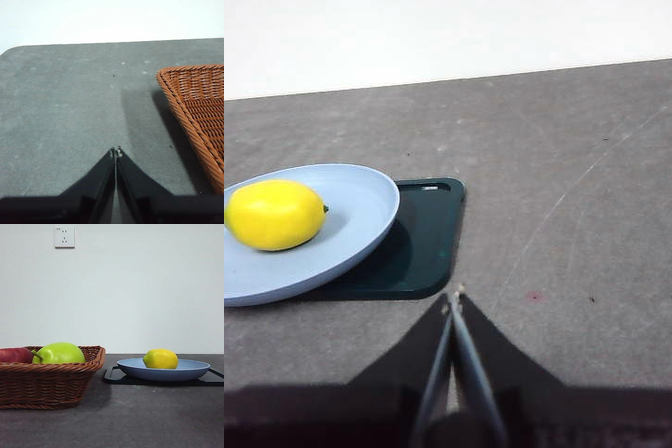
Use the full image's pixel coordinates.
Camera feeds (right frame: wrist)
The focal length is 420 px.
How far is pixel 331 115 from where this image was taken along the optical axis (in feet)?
2.113

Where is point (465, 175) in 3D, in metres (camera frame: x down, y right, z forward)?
(-0.052, 0.019, 0.442)

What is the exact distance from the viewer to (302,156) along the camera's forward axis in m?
0.533

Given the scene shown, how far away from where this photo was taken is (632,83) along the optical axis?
604 mm

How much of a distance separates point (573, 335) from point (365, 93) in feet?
1.929

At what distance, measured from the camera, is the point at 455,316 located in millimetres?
112

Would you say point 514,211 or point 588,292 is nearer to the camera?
point 588,292

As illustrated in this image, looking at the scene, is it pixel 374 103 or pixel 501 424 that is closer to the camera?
pixel 501 424

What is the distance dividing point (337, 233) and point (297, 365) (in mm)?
128

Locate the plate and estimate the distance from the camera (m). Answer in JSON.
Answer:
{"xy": [356, 210], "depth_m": 0.386}

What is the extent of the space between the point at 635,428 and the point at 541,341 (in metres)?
0.213

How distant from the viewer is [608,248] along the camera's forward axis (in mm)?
319

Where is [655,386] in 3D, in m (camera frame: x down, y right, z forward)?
(0.087, 0.110, 0.224)

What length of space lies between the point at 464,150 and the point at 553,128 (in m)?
0.116

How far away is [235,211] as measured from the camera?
0.327 meters

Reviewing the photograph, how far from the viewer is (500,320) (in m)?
0.275

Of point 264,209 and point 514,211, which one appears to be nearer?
point 264,209

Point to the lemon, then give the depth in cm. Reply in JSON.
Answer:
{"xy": [274, 215], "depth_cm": 32.5}

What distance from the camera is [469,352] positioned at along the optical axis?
9.6cm
